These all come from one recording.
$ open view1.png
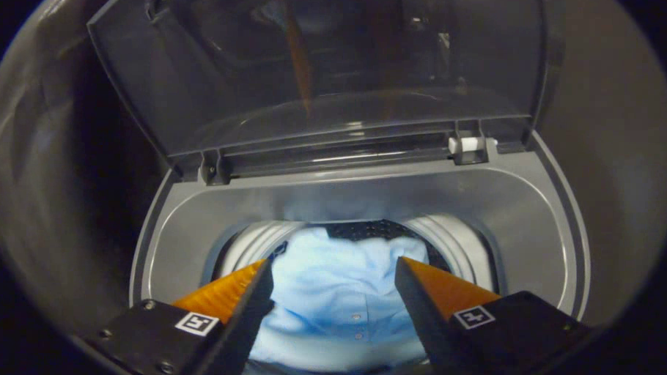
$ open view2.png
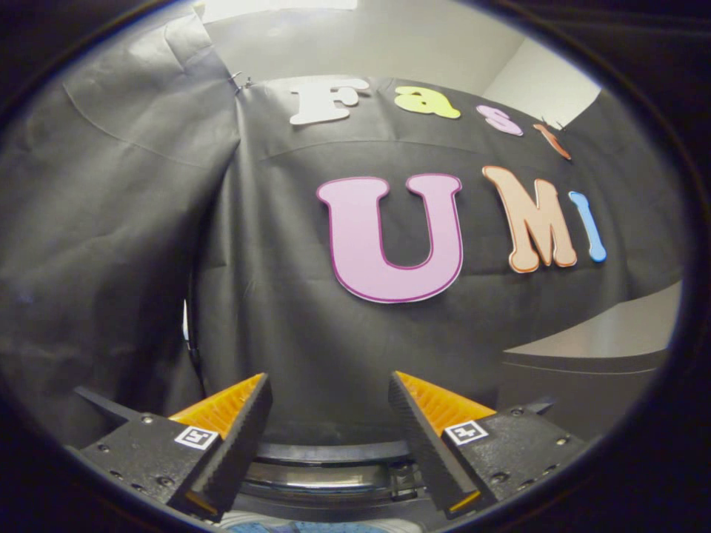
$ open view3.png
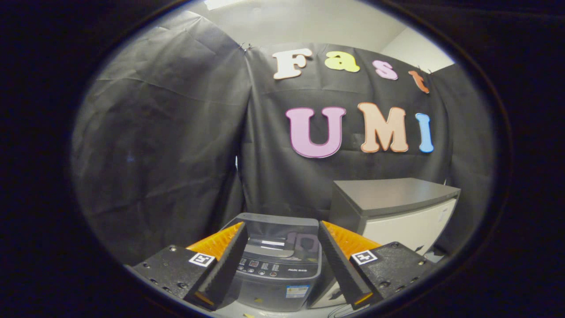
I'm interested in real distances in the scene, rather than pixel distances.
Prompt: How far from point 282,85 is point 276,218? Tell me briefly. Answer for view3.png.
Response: roughly 75.2 centimeters

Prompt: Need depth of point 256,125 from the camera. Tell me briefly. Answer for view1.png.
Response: That's 21.3 centimeters.

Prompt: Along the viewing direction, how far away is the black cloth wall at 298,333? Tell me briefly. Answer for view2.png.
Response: I'd say 41.3 centimeters.

